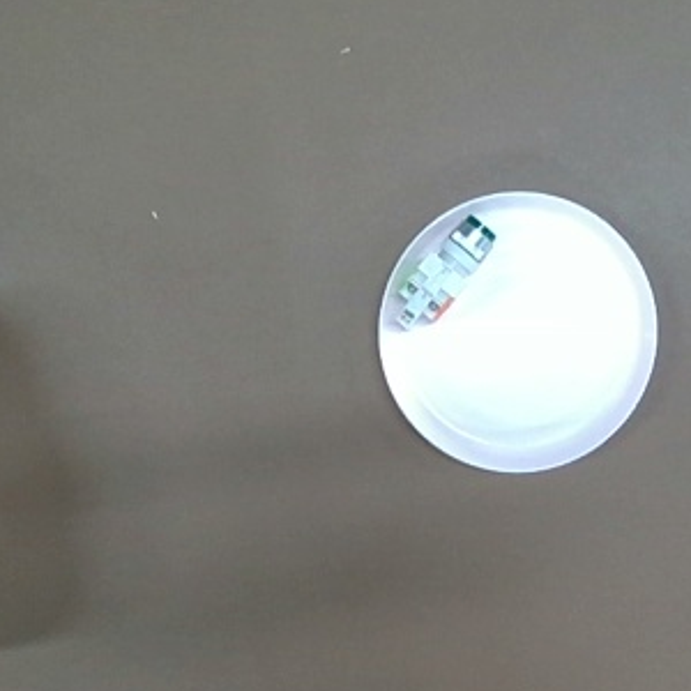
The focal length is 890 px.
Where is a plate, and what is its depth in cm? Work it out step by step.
Location: (519, 383)
Endpoints: (517, 192), (517, 471)
Size in pixels = 471 - 192 = 279 px
Physical size ≈ 18.4 cm
Distance from the camera = focal length · physical size / size in pixels = 890 · 18.4 / 279 = 58.7 cm
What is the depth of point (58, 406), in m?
0.626
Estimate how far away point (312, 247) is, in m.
0.601
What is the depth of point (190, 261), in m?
0.605
